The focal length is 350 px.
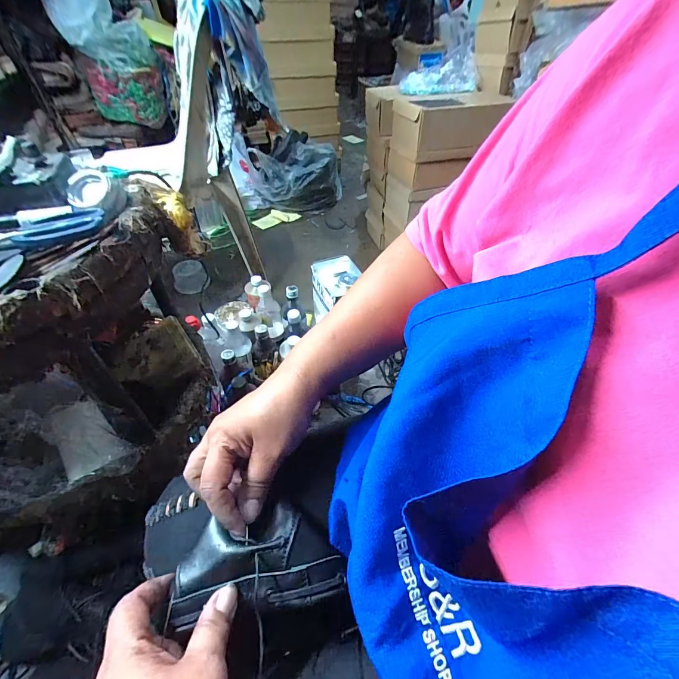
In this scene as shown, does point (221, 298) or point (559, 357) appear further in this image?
point (221, 298)

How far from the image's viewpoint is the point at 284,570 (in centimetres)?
24.4

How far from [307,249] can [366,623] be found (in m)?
1.341

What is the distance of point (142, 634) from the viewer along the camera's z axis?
0.660ft

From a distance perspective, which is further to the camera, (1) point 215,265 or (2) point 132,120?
(2) point 132,120

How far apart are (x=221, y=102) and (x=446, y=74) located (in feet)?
2.695

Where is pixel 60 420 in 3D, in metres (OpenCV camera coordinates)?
(-0.344, 0.100, 0.426)

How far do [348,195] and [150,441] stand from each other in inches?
57.53

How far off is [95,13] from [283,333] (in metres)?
1.251

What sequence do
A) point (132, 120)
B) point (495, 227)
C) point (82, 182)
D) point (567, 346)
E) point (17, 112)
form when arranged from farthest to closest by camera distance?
1. point (132, 120)
2. point (17, 112)
3. point (82, 182)
4. point (495, 227)
5. point (567, 346)

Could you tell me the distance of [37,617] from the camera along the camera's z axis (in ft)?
1.667

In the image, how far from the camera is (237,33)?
0.667 meters

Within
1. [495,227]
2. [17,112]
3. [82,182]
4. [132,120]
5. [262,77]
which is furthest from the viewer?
[132,120]

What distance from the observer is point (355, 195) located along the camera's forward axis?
1.623m

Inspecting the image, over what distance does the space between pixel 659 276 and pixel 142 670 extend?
12.03 inches

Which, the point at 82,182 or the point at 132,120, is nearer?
the point at 82,182

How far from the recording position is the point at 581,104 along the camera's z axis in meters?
0.160

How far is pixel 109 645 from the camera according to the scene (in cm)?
19.3

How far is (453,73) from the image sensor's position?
1165 millimetres

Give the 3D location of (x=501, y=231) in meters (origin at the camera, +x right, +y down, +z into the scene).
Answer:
(0.097, -0.065, 0.208)

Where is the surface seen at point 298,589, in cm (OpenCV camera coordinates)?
(-2.9, 17.5, 24.2)

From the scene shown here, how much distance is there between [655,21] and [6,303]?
43.5 cm

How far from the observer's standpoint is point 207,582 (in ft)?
0.793
